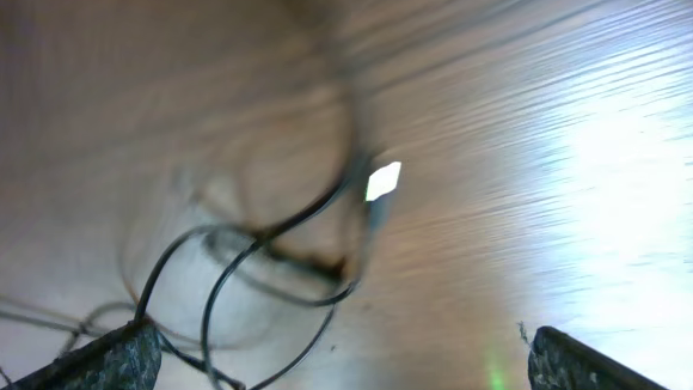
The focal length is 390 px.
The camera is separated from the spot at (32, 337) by 284 mm.
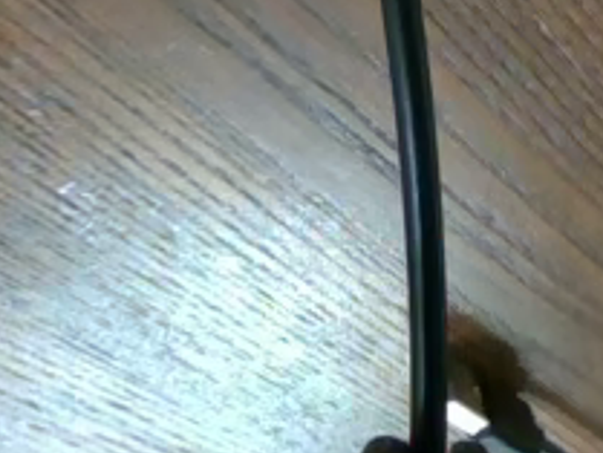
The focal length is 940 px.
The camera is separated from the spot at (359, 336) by 169 mm.
